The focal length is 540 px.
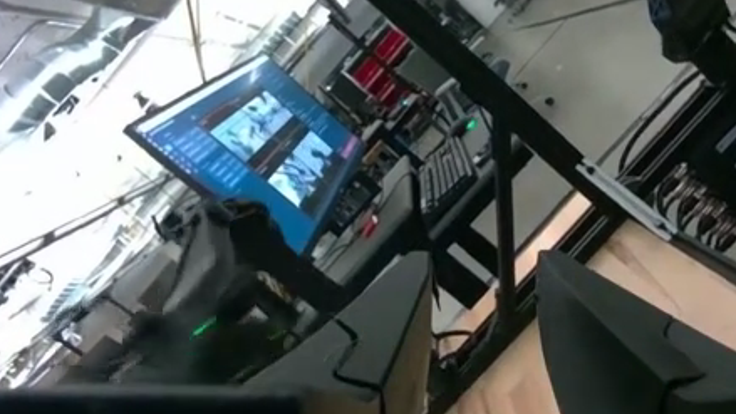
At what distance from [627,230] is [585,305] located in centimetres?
69.5

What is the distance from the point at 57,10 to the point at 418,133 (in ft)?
8.56

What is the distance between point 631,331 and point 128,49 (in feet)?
15.83

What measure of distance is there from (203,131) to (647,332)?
1209mm

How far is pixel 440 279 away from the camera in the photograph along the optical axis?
4.202ft

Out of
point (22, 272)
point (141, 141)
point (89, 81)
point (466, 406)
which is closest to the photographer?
point (466, 406)

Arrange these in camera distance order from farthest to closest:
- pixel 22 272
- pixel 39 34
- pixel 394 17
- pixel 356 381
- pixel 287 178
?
pixel 22 272
pixel 39 34
pixel 287 178
pixel 394 17
pixel 356 381

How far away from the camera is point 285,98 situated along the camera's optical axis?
61.88 inches

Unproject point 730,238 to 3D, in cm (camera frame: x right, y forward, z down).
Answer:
(49.7, 69.0, 4.5)

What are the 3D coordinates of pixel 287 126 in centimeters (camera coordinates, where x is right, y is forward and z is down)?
(-20.8, 146.3, -21.4)

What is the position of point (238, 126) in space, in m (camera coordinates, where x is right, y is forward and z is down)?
(-0.296, 1.304, -0.189)

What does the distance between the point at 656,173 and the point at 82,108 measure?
14.794ft

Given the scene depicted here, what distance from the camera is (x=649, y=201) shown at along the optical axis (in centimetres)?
70.4

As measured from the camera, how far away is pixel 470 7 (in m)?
5.34

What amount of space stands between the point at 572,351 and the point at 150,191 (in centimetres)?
530.2

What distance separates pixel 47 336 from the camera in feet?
15.98

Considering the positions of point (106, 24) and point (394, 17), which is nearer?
point (394, 17)

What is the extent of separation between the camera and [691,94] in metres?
0.74

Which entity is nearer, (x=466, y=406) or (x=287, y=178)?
(x=466, y=406)

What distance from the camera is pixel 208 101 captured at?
128.6 cm

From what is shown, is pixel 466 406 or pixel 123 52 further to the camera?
pixel 123 52

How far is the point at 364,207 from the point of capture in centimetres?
152.4

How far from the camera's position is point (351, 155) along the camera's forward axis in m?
1.61
